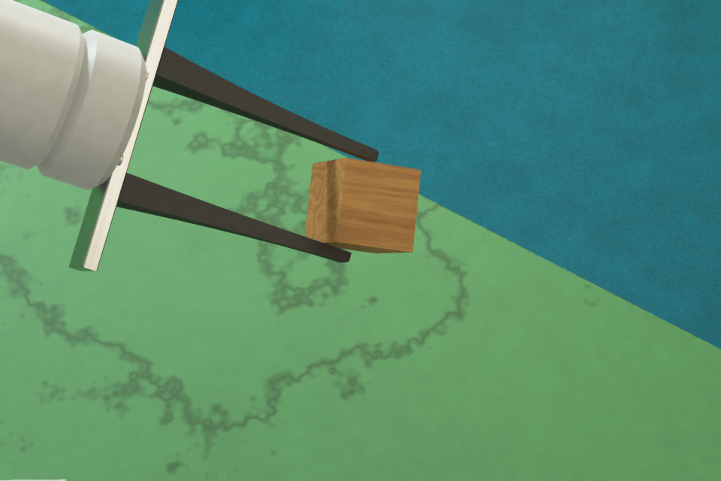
For this image, determine the depth of the cube @ column 363, row 205. Answer in centimetres. Tell me briefly.
Answer:
60.6cm or so.
Depth of point column 195, row 98 from the viewer? Answer in centimetres. Tell me briefly.
Answer:
Maybe 60.0cm.
Is point column 96, row 221 or point column 391, row 101 the nearer one? Tell me briefly.
Answer:
Should be point column 96, row 221.
For this image, is point column 119, row 212 less than 40cm away from the camera?
Answer:
no
